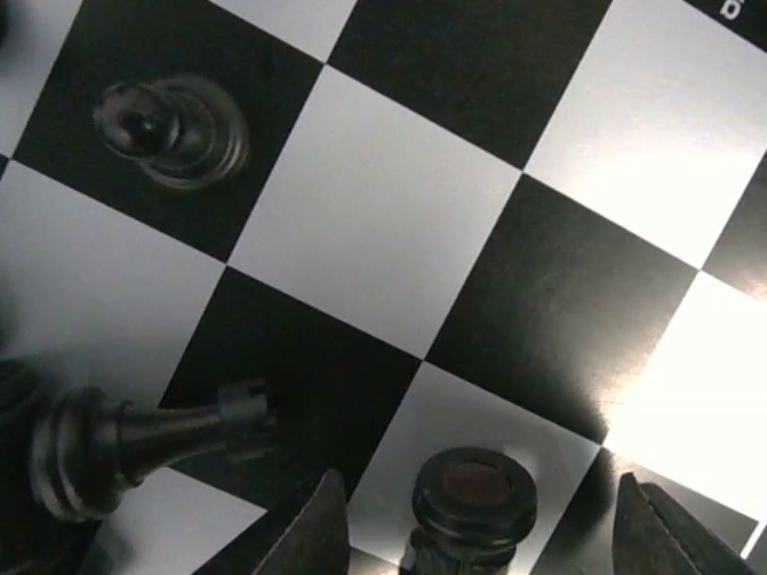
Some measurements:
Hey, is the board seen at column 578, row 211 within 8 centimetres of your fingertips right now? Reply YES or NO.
YES

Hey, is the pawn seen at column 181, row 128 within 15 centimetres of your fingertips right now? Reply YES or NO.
YES

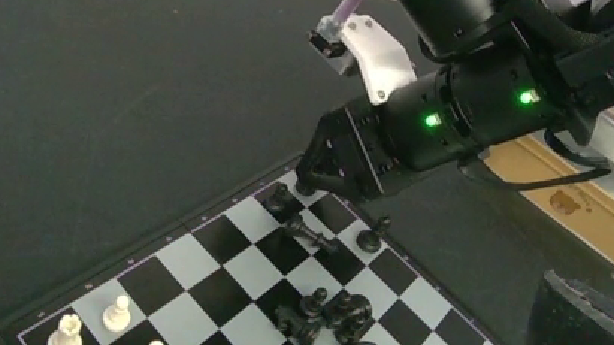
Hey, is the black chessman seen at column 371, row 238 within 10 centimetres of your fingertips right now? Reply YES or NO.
NO

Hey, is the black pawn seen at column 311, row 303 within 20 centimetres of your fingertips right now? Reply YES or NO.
NO

